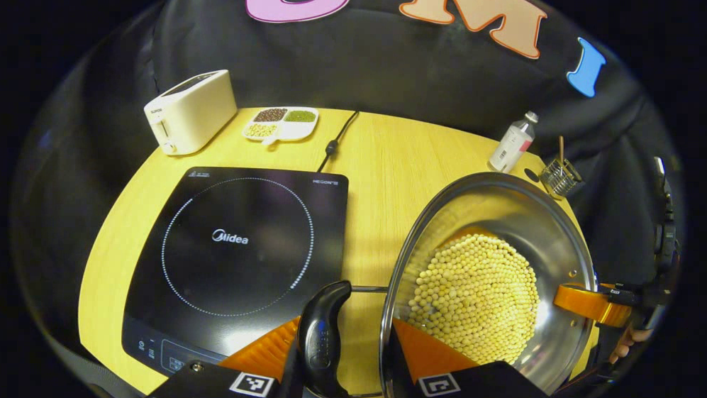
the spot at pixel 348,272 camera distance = 27 cm
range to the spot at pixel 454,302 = 16 cm
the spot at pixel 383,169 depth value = 40 cm
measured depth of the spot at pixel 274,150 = 41 cm
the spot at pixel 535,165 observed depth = 52 cm
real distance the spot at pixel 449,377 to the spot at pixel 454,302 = 13 cm
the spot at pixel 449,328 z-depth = 15 cm
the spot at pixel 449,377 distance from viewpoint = 5 cm
